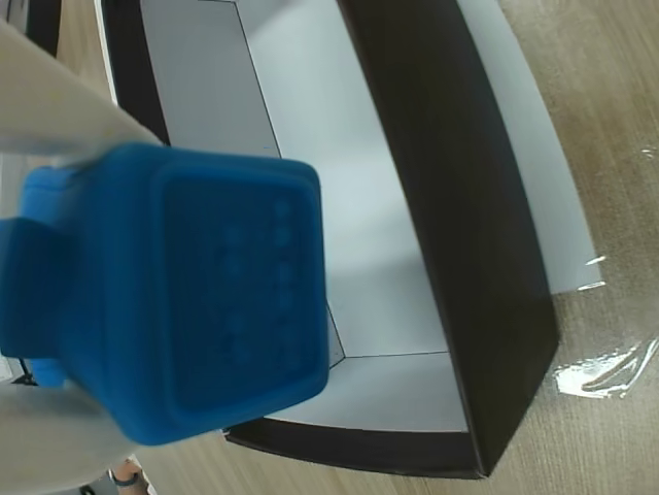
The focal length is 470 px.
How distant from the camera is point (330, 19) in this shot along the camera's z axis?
0.988 ft

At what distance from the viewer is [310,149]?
0.34m

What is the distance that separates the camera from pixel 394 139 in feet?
0.52

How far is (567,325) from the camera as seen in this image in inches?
10.31

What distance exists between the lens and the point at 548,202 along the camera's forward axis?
0.25 meters

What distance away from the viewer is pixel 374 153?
31.2 cm

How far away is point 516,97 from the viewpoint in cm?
24.4

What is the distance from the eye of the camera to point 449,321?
16.2 cm

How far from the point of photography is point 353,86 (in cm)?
30.7
